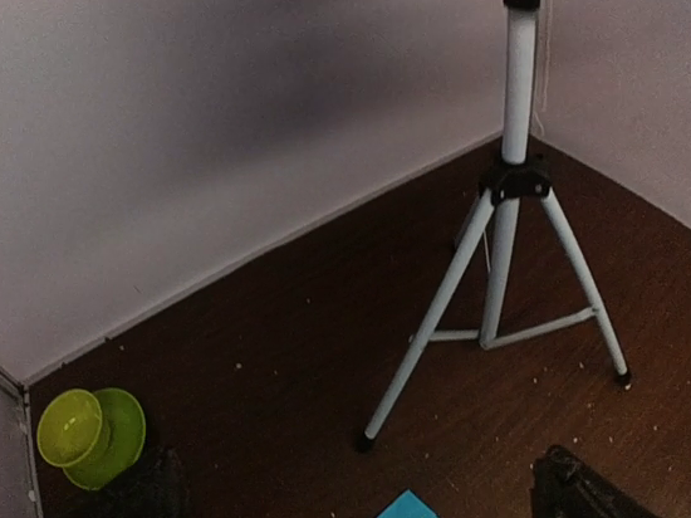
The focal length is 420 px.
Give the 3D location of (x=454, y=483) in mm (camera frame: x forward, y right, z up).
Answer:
(398, 115, -239)

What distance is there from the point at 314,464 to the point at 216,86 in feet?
1.637

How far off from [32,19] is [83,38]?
73 mm

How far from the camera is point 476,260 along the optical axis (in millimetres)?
618

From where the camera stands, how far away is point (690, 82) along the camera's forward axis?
20.18 inches

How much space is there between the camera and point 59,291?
21.82 inches

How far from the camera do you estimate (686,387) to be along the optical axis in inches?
15.87

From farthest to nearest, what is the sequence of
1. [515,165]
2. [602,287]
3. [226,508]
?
[602,287]
[226,508]
[515,165]

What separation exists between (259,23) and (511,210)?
16.58 inches

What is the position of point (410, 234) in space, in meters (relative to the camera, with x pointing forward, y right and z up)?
(0.683, 0.105, 0.040)

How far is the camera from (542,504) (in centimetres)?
8.5

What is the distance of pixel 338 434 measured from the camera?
0.462m

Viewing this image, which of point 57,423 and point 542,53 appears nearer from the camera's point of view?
point 57,423

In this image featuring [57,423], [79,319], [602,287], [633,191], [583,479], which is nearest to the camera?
[583,479]

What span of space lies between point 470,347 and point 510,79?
1.154ft

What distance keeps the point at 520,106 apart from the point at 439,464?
36.4 centimetres

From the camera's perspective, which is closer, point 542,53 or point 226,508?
point 226,508

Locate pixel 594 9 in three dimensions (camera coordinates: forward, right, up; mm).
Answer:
(606, 467, 470)

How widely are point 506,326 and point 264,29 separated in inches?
20.53

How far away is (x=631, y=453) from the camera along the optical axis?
0.370 meters

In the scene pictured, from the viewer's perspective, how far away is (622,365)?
0.411 metres

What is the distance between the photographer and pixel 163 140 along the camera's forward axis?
0.535 meters

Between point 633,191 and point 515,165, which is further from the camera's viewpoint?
point 633,191
